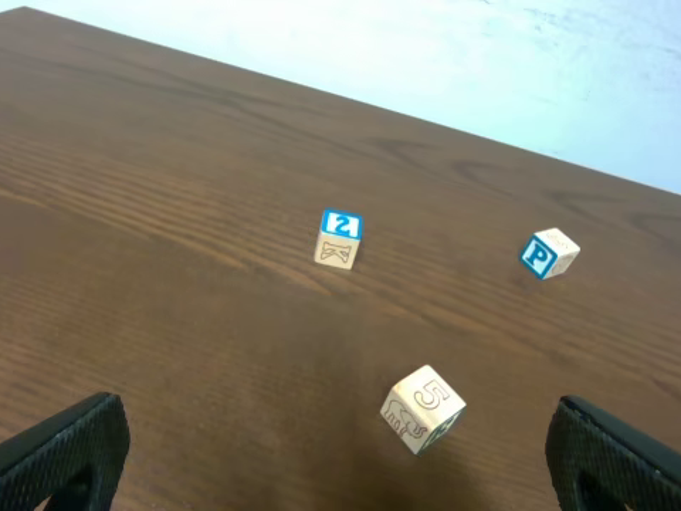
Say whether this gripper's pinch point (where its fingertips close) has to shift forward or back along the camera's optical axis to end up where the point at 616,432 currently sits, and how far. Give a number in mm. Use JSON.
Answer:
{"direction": "back", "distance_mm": 19}

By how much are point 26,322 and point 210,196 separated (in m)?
0.167

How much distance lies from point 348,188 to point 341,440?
24.8 centimetres

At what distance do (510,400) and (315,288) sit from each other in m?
0.147

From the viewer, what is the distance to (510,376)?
305mm

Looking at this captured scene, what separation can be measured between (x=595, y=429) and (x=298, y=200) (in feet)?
1.120

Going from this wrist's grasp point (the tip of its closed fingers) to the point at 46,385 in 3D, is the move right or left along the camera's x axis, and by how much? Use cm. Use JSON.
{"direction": "left", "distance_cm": 15.0}

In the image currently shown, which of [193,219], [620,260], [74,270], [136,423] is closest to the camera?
[136,423]

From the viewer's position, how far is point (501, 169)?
0.527m

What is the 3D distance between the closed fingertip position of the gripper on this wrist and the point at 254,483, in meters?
0.152

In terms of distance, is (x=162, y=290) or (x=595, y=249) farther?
(x=595, y=249)

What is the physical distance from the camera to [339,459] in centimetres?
23.9

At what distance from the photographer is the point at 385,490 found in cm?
23.2

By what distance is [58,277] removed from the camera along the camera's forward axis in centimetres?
28.7

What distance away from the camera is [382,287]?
343mm

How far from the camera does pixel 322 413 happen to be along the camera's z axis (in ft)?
0.840

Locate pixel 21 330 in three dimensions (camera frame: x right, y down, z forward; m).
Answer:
(-0.179, 0.042, 0.254)

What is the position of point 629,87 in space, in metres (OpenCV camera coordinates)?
(0.342, -0.199, 0.547)

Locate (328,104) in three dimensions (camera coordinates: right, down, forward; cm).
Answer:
(-1.5, -18.5, 56.4)

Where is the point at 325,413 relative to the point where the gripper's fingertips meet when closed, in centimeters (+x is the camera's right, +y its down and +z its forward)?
(-0.6, 5.4, 16.1)

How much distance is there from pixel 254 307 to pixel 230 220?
9.1 cm

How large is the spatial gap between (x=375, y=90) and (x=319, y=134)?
0.480 feet

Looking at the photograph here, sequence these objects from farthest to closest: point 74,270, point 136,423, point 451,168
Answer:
1. point 451,168
2. point 74,270
3. point 136,423

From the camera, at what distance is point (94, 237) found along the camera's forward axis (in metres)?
0.319

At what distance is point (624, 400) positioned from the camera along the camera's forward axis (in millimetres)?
310

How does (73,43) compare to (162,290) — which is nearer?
(162,290)

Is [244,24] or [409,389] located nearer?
[409,389]
